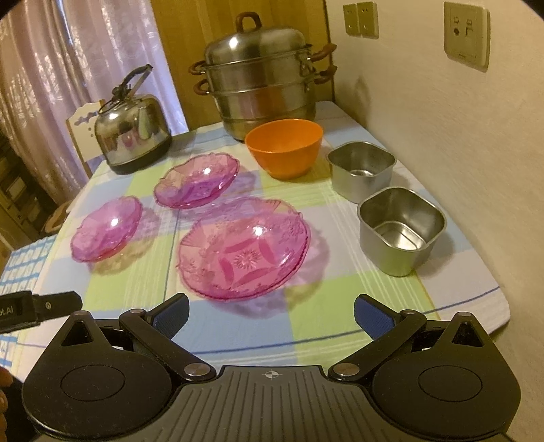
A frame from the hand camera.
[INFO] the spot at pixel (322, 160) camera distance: 509 mm
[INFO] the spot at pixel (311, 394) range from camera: 48 mm
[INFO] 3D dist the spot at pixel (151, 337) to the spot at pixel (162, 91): 1789 mm
